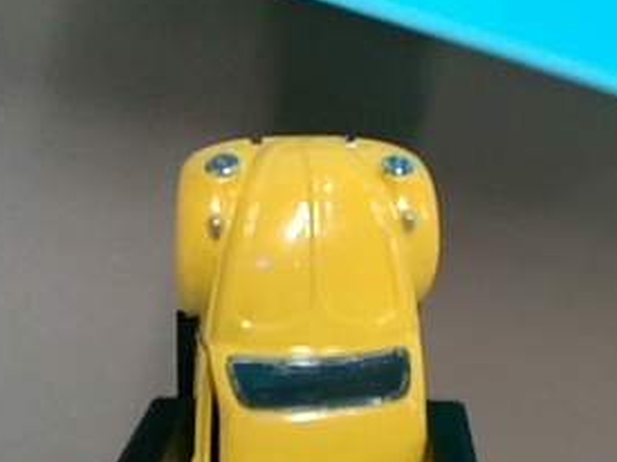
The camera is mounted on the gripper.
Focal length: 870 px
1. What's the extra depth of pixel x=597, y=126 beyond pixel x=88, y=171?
about 1.8in
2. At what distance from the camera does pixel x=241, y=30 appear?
about 10.6in
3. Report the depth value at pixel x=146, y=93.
about 10.5in
